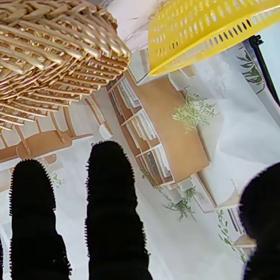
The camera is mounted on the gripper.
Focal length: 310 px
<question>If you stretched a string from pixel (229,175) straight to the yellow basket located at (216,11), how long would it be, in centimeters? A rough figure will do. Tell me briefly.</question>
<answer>My estimate is 92 centimeters.</answer>
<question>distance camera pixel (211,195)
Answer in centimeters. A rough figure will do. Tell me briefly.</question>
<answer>Roughly 117 centimeters from the viewpoint.</answer>
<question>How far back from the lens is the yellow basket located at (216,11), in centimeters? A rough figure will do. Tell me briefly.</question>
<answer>I'd say 36 centimeters.</answer>
